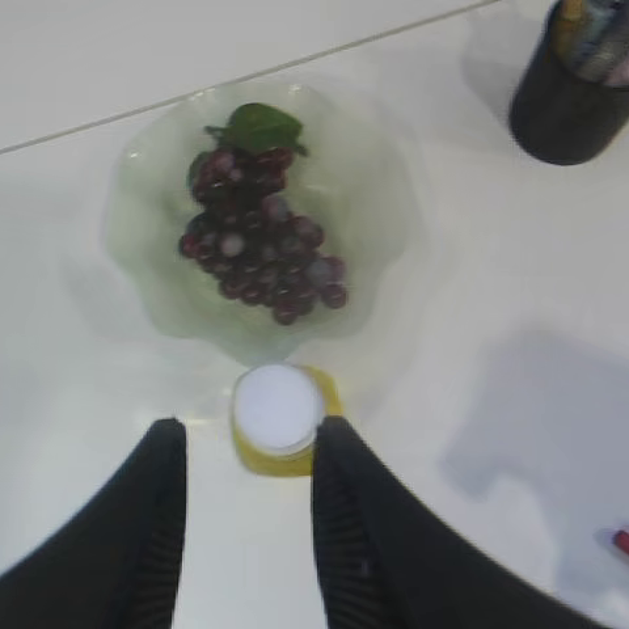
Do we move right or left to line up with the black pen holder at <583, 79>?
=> Right
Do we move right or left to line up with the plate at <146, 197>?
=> Left
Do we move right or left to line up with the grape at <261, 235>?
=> Right
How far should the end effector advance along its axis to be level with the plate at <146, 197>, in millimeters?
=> 394 millimeters
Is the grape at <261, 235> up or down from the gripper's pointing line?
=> Down
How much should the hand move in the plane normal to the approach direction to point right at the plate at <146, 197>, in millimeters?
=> 76 millimeters to the left; 38 millimeters down
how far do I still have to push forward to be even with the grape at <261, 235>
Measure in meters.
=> 0.324 meters
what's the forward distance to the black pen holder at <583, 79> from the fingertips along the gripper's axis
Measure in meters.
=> 0.338 meters
